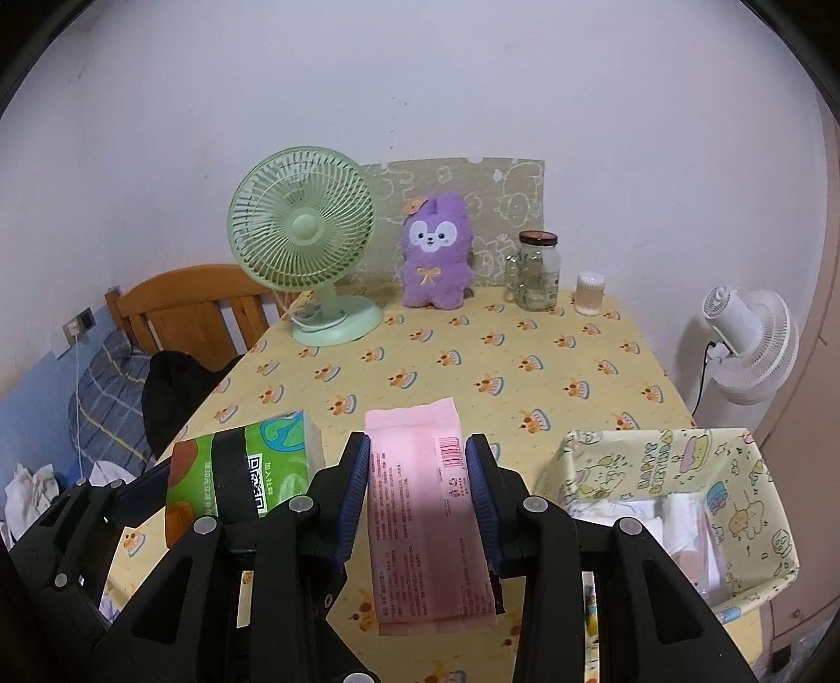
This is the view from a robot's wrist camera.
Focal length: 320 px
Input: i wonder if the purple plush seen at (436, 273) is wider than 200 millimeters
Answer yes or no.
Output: No.
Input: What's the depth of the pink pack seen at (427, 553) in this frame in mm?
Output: 94 millimeters.
